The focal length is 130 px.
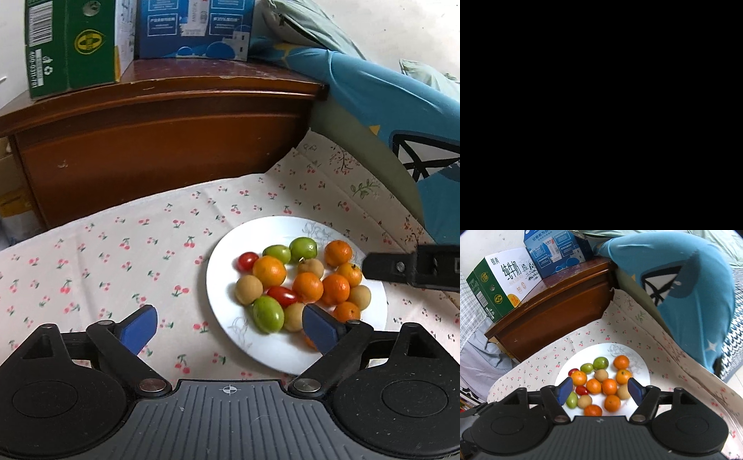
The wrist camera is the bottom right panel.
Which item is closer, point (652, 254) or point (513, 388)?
point (652, 254)

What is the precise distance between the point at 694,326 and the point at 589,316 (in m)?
0.33

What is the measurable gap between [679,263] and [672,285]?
0.113ft

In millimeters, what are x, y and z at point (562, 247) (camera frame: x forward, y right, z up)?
(393, -149, 403)

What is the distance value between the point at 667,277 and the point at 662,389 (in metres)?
0.19

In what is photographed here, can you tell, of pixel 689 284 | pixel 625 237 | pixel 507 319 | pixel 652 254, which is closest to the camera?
pixel 689 284

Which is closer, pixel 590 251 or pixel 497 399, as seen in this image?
pixel 497 399

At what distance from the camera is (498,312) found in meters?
0.30

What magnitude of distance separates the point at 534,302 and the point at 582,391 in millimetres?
270

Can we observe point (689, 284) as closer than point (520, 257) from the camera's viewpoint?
Yes

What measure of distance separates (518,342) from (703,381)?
0.53 m

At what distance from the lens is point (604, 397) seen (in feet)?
0.79

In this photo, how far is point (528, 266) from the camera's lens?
0.41 metres

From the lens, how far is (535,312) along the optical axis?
354 millimetres

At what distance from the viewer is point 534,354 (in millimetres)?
404

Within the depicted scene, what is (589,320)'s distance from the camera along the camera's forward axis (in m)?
0.42

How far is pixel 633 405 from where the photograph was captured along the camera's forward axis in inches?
8.14

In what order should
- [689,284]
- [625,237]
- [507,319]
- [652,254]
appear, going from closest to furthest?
[689,284] → [652,254] → [625,237] → [507,319]

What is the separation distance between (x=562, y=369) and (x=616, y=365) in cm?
13.7

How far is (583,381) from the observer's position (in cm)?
26.1

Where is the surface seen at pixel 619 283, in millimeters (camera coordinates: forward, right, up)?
(349, 56, 192)

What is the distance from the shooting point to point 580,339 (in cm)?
37.9

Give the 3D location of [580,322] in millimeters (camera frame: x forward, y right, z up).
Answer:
(421, -62, 84)
